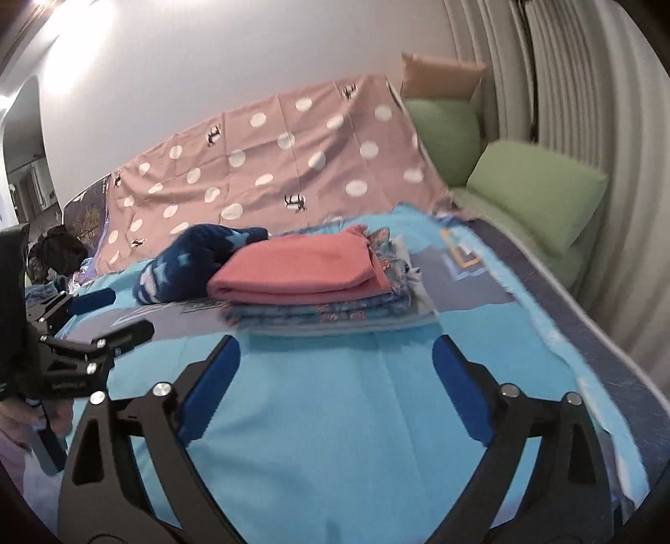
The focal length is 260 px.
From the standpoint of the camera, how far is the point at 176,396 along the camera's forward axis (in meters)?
0.066

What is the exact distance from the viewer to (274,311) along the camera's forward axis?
260mm

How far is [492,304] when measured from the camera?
31.7cm

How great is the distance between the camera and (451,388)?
0.294 feet

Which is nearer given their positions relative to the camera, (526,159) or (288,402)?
(288,402)

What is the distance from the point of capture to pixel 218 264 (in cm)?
37.5

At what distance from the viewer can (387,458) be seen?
15.6 centimetres

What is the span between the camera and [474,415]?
0.067 m

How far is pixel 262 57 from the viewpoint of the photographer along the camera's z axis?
0.851 meters

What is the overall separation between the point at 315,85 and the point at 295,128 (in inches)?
9.99

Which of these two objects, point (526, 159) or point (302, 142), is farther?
point (302, 142)

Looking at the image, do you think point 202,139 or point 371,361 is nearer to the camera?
point 371,361

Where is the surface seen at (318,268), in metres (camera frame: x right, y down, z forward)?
(-0.018, 0.002, 0.272)

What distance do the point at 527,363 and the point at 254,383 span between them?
0.307 m

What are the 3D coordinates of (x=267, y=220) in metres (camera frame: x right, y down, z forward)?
(-0.195, -0.130, 0.718)

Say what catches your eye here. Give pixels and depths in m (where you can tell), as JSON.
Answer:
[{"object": "orange pillow", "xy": [440, 75], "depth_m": 0.798}, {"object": "curtain", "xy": [586, 84]}]

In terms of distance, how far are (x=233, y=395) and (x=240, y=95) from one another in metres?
1.177

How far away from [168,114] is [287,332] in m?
1.256
